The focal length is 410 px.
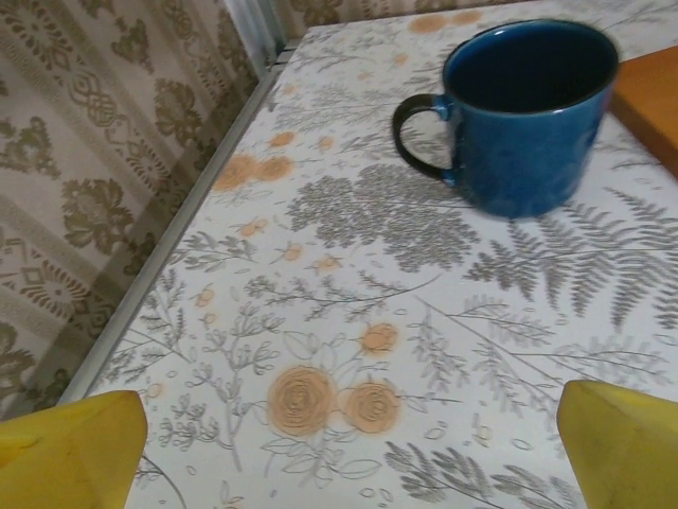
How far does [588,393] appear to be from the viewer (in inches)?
3.28

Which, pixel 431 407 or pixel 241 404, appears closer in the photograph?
pixel 431 407

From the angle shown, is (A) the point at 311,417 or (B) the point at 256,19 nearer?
(A) the point at 311,417

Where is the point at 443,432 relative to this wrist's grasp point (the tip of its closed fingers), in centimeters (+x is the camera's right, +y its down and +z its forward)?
(4.8, 5.3, 10.9)

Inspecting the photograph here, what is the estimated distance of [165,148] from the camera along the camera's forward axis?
0.418 meters

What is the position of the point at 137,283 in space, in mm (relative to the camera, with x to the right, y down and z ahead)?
(-172, 24, 344)

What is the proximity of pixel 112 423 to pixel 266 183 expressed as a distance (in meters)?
0.282

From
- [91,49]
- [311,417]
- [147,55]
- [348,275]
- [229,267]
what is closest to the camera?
[311,417]

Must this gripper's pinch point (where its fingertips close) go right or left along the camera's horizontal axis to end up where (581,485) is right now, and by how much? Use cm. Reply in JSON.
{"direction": "right", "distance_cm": 4.9}

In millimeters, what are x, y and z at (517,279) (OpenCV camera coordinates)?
(103, 14, 241)

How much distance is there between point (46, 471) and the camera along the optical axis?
2.61 inches

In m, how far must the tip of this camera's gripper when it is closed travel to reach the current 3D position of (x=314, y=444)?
0.138

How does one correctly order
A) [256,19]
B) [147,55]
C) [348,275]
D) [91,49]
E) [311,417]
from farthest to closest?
[256,19] → [147,55] → [91,49] → [348,275] → [311,417]

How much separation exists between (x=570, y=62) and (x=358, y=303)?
0.619 ft

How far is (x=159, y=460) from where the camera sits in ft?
0.753

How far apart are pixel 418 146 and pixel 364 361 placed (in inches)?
7.13

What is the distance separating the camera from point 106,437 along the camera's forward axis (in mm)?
82

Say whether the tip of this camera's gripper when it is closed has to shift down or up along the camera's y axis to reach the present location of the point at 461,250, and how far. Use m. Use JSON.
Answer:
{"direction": "up", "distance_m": 0.037}

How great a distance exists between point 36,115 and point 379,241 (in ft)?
0.876

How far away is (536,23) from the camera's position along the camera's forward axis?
0.240 meters

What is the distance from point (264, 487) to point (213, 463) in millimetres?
33

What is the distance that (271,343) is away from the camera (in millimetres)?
256

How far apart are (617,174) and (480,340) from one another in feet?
0.492

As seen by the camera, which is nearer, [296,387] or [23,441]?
[23,441]

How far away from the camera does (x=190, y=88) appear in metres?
0.441

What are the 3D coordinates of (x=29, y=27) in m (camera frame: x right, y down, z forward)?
(-0.223, -0.162, 0.291)

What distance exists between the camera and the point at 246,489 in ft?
0.688
